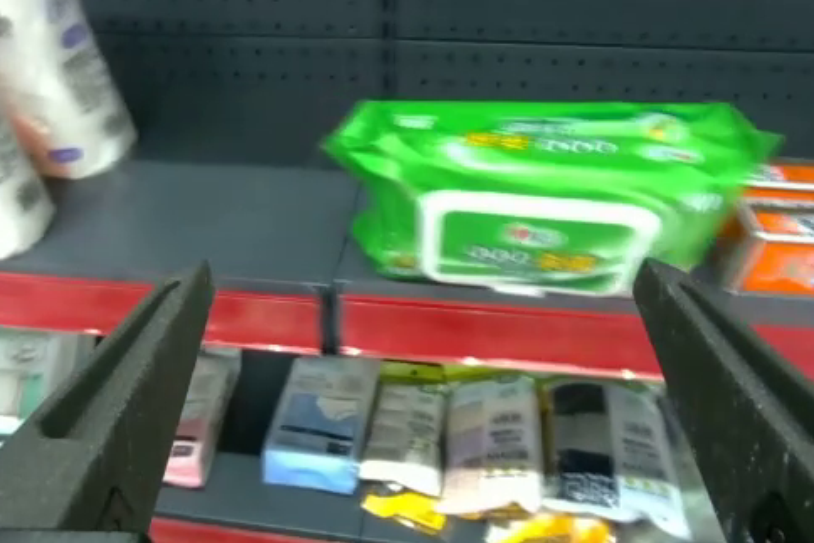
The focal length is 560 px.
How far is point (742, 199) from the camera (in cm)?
33.2
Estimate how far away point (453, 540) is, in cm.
62.7
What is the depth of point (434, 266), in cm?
31.6
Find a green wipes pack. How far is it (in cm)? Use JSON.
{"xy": [532, 194], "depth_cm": 26.9}
